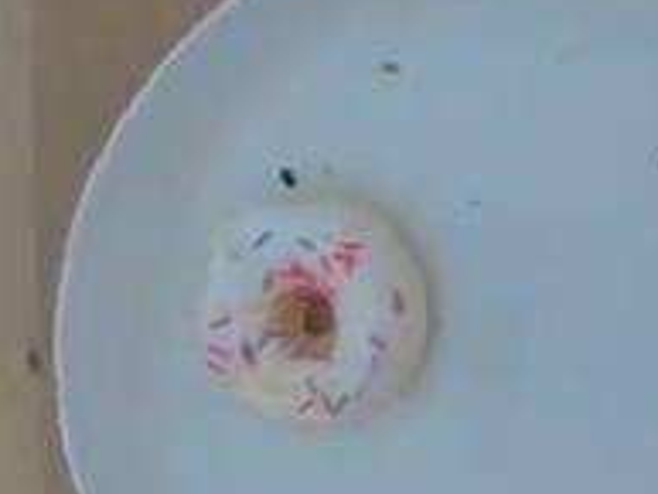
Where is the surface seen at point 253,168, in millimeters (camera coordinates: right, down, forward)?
(-15, -17, 259)

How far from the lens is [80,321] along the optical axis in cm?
25.4

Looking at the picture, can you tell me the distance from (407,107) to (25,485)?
12.9 centimetres

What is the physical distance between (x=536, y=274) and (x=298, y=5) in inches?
2.97

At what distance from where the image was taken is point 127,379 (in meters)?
0.260

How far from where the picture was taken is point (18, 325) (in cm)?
28.1

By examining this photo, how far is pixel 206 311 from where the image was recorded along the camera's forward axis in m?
0.243

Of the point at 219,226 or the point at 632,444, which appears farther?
the point at 219,226

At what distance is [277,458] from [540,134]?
0.096 m

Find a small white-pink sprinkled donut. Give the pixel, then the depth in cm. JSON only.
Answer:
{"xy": [311, 308], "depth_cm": 24.5}

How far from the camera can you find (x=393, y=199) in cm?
25.3

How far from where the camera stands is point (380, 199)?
0.254 meters

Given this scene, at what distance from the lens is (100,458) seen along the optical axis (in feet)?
0.844

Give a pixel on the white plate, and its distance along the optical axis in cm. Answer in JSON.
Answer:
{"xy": [519, 144], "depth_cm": 24.5}

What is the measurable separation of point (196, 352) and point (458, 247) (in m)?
0.065

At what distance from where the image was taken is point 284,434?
262mm

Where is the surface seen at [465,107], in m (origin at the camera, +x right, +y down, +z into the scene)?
(0.031, -0.031, 0.248)
